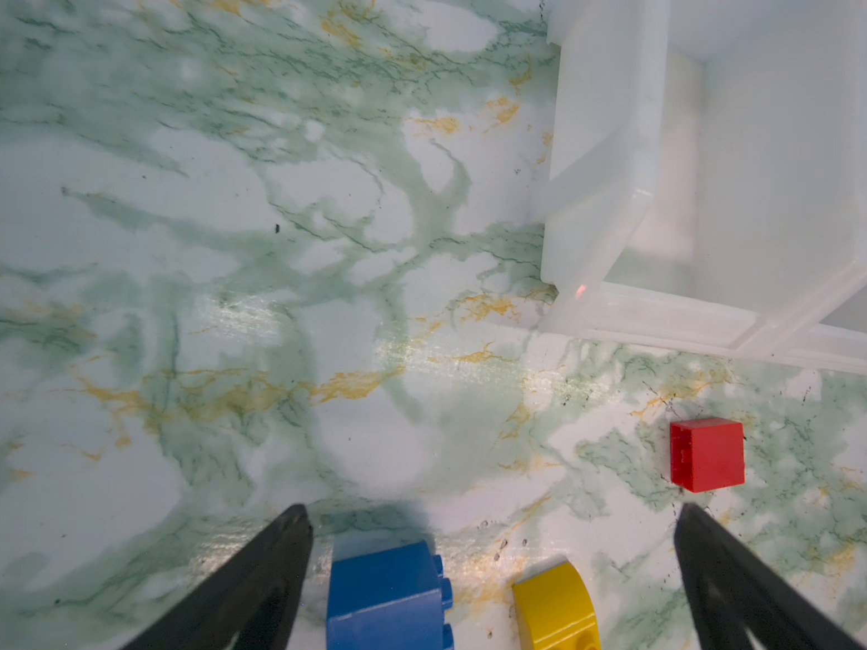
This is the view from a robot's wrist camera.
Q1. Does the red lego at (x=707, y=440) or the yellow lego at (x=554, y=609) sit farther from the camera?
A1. red lego

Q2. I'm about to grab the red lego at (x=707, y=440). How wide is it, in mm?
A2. 40

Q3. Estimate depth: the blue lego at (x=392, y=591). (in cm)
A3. 13.5

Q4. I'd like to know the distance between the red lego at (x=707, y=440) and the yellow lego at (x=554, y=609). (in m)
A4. 0.113

